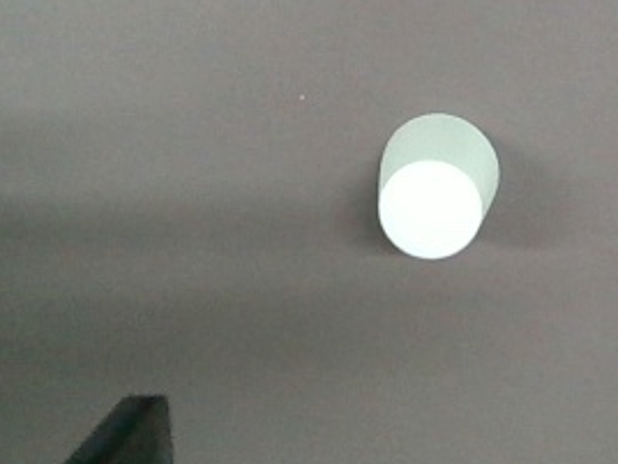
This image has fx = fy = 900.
Question: Work out how far the cups @ (x=434, y=181) is from the camera's viewpoint. Measure in cm. Tell me briefly.
Answer: Roughly 48.5 cm from the viewpoint.

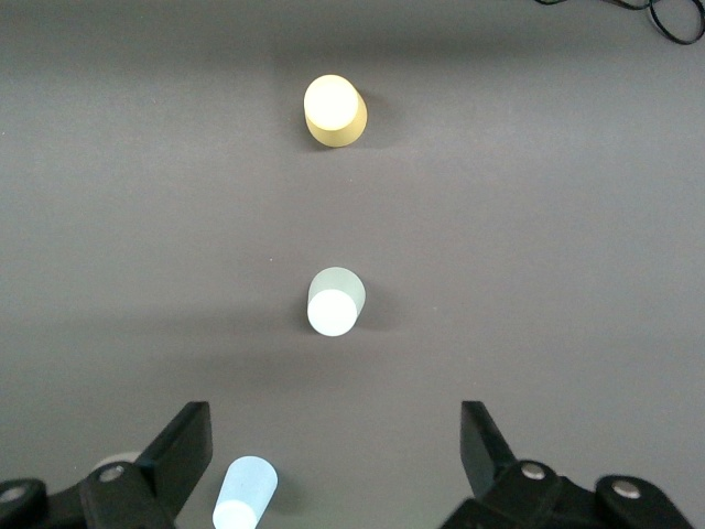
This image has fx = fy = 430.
Question: Work out how far the blue cup @ (x=243, y=493) is from the camera's viewpoint. Measure in cm. Tell me briefly.
Answer: Roughly 55.9 cm from the viewpoint.

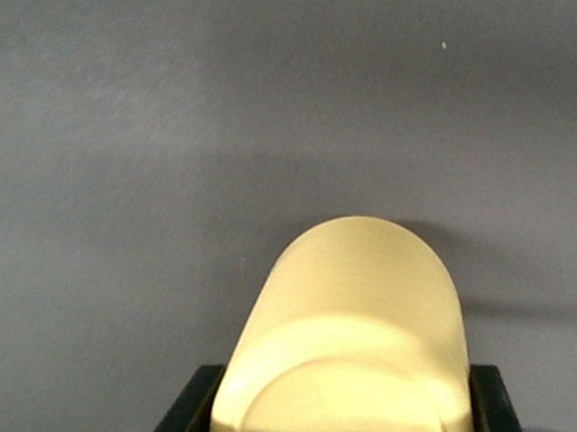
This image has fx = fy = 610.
Question: Work out how far the yellow cup @ (x=343, y=415) is from the camera's viewpoint. Measure in cm. Tell me briefly.
Answer: Roughly 12.3 cm from the viewpoint.

